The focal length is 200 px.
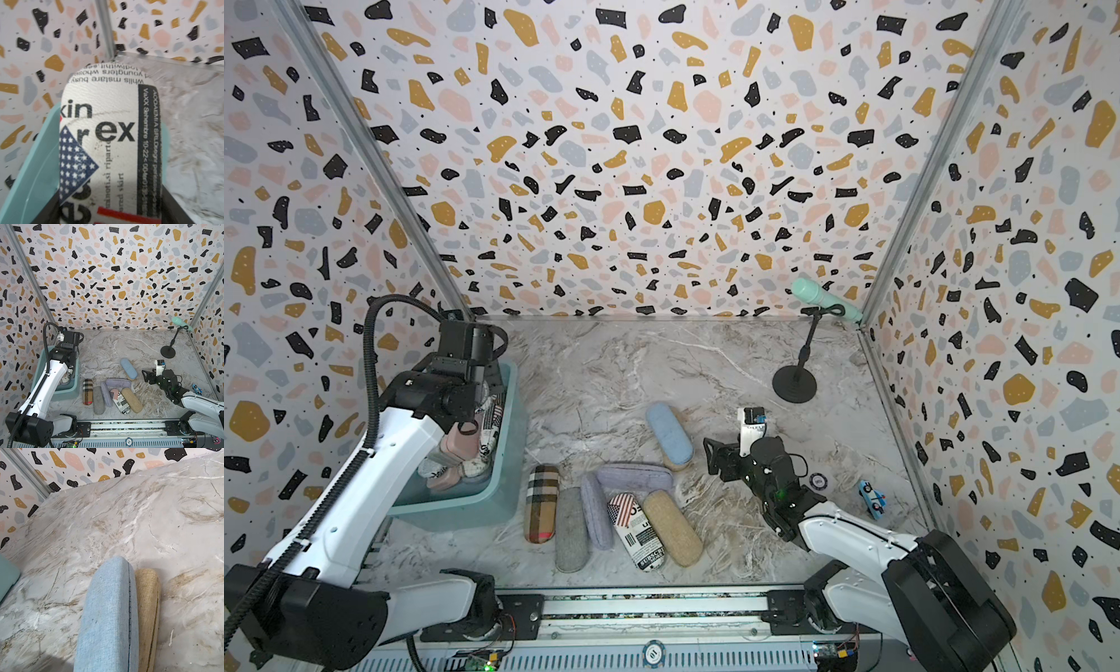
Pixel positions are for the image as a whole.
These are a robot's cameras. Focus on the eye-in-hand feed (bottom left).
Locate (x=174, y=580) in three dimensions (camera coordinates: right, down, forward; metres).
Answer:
(0.084, 0.026, 0.255)

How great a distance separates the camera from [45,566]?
1.577 feet

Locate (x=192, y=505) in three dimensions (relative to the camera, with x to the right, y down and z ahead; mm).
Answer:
(142, -91, 334)

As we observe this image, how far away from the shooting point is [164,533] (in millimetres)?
329

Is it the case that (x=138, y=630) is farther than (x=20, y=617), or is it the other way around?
(x=20, y=617)

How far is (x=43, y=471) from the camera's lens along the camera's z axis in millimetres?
807

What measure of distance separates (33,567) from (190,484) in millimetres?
378

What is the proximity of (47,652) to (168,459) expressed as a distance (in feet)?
1.594

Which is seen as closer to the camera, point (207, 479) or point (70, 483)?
point (207, 479)

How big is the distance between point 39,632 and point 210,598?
0.272 meters

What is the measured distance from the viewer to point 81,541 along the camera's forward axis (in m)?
0.469

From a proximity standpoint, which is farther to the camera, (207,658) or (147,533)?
(147,533)

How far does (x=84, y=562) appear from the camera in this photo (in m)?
0.409

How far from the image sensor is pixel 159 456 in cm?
53.1

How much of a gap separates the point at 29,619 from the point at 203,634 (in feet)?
0.999

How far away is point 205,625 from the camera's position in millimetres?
192

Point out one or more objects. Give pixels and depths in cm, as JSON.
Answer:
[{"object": "light blue case", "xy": [105, 631], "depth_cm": 17.8}]

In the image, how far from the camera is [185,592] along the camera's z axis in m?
0.233
